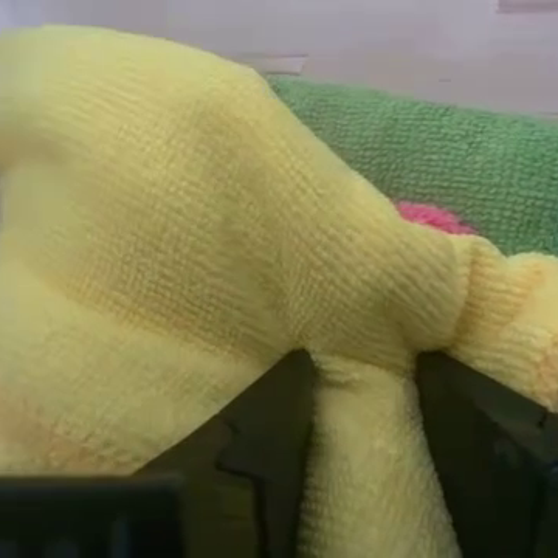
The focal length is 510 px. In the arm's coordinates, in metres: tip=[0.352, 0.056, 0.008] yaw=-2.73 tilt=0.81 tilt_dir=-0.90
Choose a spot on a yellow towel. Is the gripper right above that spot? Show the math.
Yellow towel: at (175, 265)
Where the gripper would land: (364, 366)
Offset right in the picture ~ -0.035 m
Offset up in the picture ~ 0.018 m
Picture right, in the arm's axes = (cos(yaw), sin(yaw)) = (cos(-2.73), sin(-2.73)) = (-0.916, -0.400)
Picture up, in the arm's axes = (-sin(yaw), cos(yaw)) = (0.400, -0.916)
Move = offset right * picture right + offset up * picture up = -0.035 * (-0.916, -0.400) + 0.018 * (0.400, -0.916) = (0.039, -0.002) m
Target = tip + move = (0.352, 0.056) + (0.039, -0.002) = (0.391, 0.054) m
Length of the move = sqrt(0.039**2 + (-0.002)**2) = 0.039 m
Lined up (within 0.02 m)? 0.039 >= 0.02, so no
